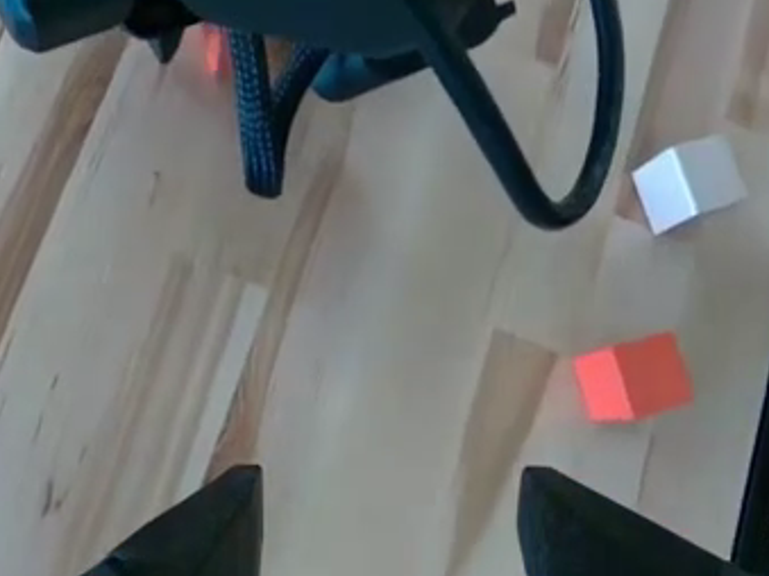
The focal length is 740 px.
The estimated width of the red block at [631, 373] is 40 millimetres.
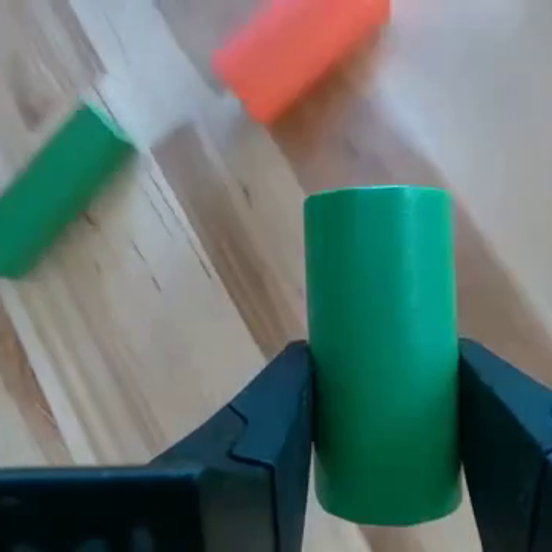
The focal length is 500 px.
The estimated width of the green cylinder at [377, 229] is 27 millimetres.
